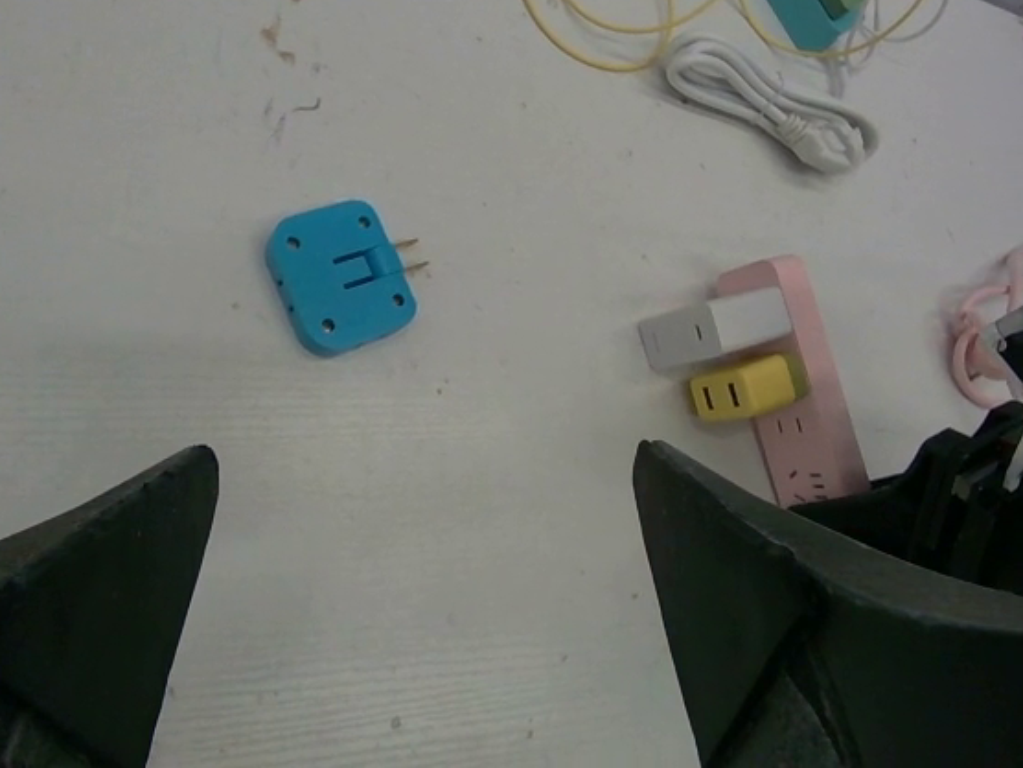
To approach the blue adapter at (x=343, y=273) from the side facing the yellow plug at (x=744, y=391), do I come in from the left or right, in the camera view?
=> Right.
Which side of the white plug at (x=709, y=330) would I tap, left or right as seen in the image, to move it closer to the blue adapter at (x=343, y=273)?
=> Right.
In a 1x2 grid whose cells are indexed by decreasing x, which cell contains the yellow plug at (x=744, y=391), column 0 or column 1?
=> Column 0.
